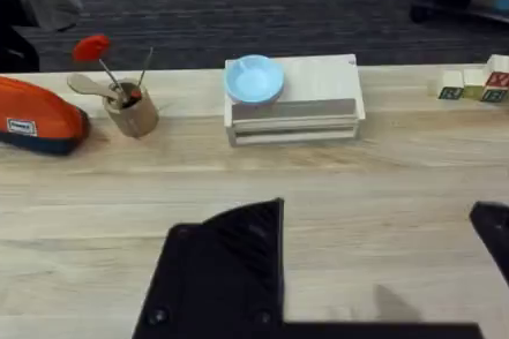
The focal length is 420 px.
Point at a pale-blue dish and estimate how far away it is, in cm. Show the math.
Position in the image: (254, 78)
Edge pixels: (225, 82), (283, 76)
Span in pixels = √((283 − 225)² + (82 − 76)²) = 58 px
Actual span ≈ 7.7 cm
Depth = focal length × actual span / span in pixels = 420 × 7.7 / 58 = 55.8 cm
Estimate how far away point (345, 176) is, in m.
0.57
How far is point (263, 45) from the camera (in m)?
1.85
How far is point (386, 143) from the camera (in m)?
0.59
